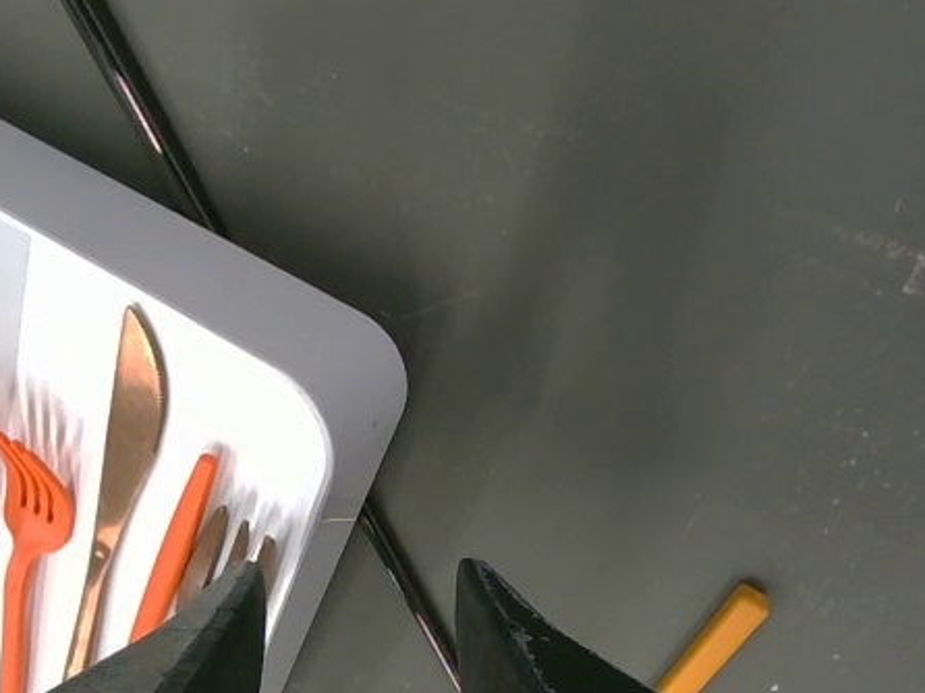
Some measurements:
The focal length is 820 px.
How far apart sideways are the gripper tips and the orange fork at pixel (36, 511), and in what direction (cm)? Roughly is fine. Maybe 9cm to the left.
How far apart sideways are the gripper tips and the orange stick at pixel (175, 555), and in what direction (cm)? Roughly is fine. Maybe 5cm to the left.
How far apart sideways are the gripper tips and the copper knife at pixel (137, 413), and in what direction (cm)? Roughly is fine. Maybe 6cm to the left.
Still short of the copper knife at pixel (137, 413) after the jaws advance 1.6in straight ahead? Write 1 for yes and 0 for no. 1
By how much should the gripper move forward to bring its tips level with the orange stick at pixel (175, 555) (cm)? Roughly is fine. Something like 4cm.
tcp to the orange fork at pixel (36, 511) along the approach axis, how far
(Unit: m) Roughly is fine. About 0.06m, forward only.
